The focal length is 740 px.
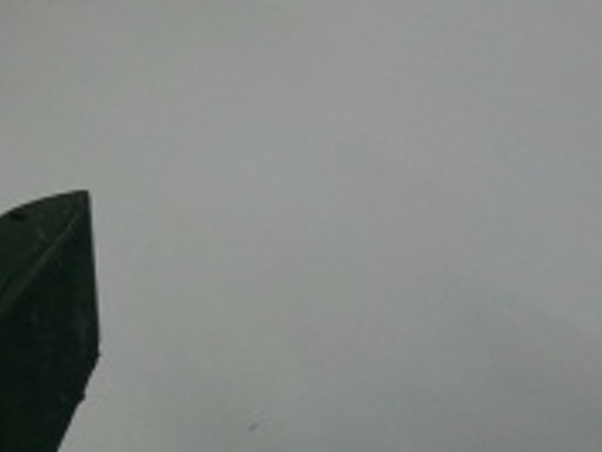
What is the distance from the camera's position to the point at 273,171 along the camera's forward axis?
206 mm

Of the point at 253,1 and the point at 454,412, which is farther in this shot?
the point at 253,1

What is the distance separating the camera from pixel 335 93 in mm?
225

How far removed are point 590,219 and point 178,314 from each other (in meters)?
0.105

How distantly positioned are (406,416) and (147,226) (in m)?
0.083

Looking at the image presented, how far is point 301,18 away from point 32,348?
0.198 metres

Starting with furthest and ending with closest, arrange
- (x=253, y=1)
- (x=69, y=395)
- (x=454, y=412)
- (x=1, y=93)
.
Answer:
1. (x=253, y=1)
2. (x=1, y=93)
3. (x=454, y=412)
4. (x=69, y=395)

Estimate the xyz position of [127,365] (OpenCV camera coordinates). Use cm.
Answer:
(-3.9, 3.2, 16.9)

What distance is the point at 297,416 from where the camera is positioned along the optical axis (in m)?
0.159

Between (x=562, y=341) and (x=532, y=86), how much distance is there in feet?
0.289

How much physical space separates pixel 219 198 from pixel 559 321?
0.299 ft

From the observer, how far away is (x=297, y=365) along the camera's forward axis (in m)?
0.167

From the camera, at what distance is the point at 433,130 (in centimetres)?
21.2

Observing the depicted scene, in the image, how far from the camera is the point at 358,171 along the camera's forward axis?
20.4 cm

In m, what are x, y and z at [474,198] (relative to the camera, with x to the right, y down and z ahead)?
(0.045, -0.007, 0.195)

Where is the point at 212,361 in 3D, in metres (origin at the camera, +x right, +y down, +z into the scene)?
(-0.020, 0.031, 0.169)

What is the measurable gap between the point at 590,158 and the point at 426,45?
6.6cm

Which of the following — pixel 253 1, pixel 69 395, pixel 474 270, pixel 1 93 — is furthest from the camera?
pixel 253 1

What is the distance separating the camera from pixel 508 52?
0.232 m

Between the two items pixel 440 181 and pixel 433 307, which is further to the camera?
pixel 440 181

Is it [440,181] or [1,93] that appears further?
[1,93]

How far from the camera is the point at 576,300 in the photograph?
0.173 meters

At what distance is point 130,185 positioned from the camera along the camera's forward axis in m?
0.206
